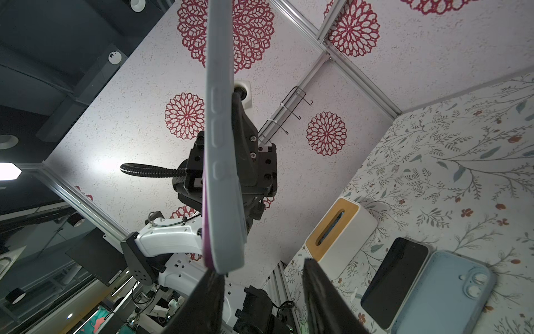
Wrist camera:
When the dark phone at (395,275) is dragged toward the photo's centre, which side of it leads, right or left?
Left.
Pushing it toward the image centre, which direction does the dark phone at (395,275) go: left or right?
Left.
